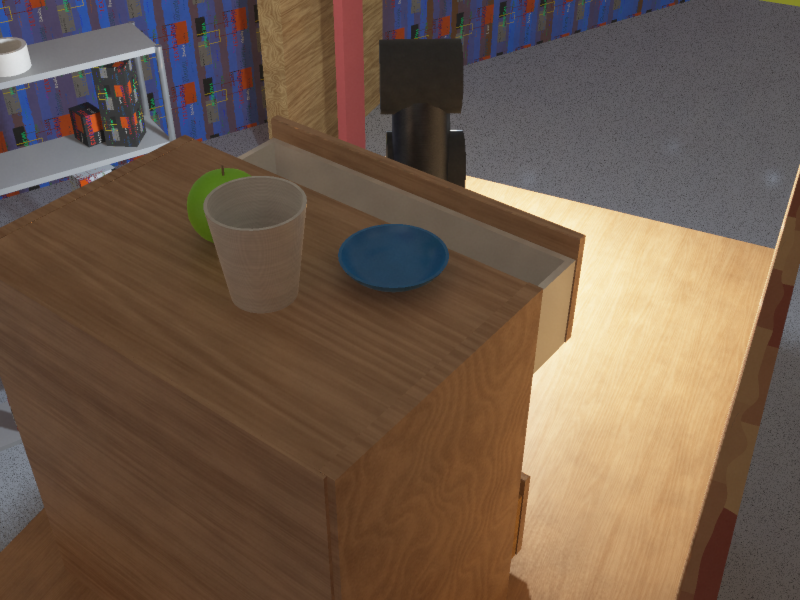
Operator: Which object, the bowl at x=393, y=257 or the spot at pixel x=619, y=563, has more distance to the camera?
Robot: the spot at pixel x=619, y=563
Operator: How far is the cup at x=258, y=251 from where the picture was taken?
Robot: about 808 millimetres
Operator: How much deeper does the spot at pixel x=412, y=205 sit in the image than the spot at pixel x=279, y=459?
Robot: about 367 millimetres
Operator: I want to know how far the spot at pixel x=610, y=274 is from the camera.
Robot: about 1733 millimetres
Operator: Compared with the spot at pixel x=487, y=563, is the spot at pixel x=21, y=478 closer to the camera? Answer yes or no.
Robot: no
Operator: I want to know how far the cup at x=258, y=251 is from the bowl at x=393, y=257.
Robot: about 160 millimetres
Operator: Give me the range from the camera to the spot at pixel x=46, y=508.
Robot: about 1155 millimetres
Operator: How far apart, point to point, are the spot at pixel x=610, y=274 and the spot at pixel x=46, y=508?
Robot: about 1028 millimetres
